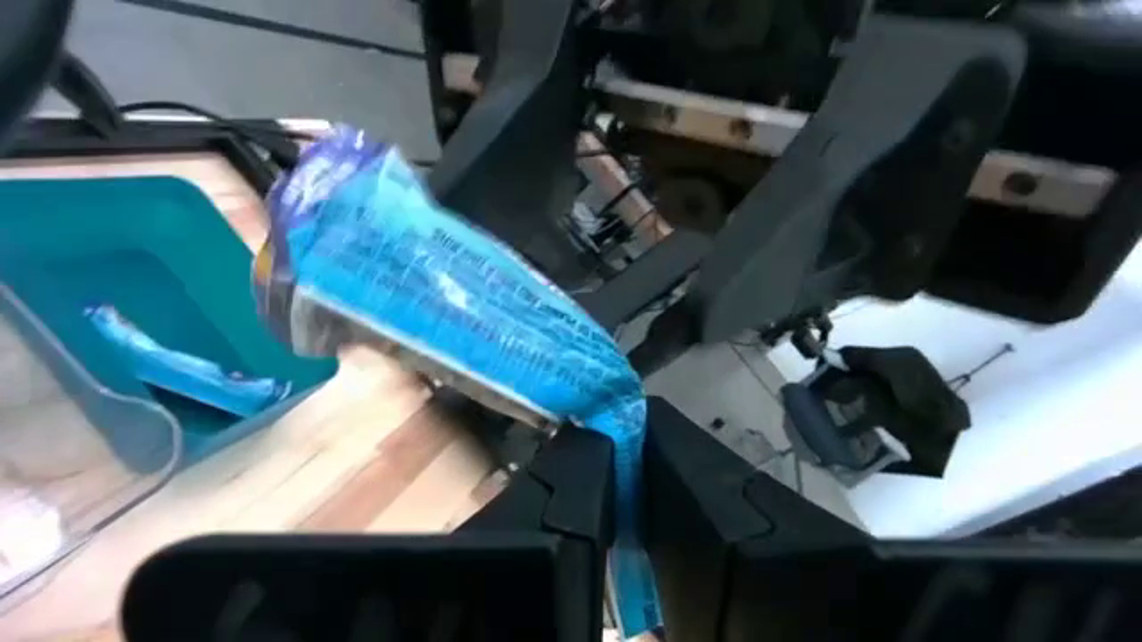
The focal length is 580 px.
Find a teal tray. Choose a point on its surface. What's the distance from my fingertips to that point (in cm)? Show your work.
Where the fingertips would meet: at (628, 428), depth: about 11.0 cm
Teal tray: at (129, 243), depth: about 41.8 cm
Forward = object depth - fingertip depth = 41.8 - 11.0 = 30.8 cm
Right of the fingertips: about -33.6 cm
Down from the fingertips: about -8.0 cm
Straight-line distance = sqrt(forward^2 + right^2 + down^2) = sqrt(30.8^2 + (-33.6)^2 + (-8.0)^2) = 46.3 cm
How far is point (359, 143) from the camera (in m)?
0.09
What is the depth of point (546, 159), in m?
0.14
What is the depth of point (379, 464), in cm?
46.9
